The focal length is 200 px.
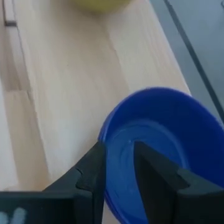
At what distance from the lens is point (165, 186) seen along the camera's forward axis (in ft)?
0.221

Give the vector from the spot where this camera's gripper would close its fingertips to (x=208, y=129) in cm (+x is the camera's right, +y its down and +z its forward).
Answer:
(7.3, -0.5, 5.7)

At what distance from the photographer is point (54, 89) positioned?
0.659 ft

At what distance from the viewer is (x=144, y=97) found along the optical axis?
0.503 feet

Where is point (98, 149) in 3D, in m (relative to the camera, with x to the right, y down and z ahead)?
(-0.006, 0.017, 0.093)

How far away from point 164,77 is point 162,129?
0.111 metres

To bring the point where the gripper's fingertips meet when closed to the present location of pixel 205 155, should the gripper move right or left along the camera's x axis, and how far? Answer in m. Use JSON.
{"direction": "right", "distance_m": 0.072}

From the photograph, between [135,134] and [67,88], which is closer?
[135,134]

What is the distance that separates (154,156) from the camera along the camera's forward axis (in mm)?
86

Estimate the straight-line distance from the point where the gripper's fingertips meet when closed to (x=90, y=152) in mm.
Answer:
25

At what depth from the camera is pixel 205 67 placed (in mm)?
1955

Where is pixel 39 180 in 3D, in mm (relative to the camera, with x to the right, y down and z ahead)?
(-111, 103, 298)

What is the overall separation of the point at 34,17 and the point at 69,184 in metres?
0.220

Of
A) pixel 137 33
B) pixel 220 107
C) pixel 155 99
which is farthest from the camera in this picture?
pixel 220 107

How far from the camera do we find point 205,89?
1840 mm

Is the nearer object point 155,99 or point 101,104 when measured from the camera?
point 155,99

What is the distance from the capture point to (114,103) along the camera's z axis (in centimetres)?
22.2

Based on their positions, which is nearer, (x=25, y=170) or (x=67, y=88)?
(x=67, y=88)

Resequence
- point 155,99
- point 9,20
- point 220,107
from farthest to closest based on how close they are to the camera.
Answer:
point 220,107 > point 9,20 > point 155,99

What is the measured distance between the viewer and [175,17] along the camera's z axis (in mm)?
2072

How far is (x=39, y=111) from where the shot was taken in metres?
0.187

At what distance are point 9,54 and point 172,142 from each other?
0.321 meters

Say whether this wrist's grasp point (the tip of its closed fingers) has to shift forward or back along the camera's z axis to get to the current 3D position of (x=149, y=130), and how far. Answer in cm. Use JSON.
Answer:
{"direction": "forward", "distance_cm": 6.2}

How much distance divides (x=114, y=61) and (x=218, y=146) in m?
0.144

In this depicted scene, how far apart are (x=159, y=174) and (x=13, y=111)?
1.004 ft

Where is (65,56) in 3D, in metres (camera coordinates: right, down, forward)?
(-0.052, -0.061, 0.219)

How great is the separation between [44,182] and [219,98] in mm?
1907
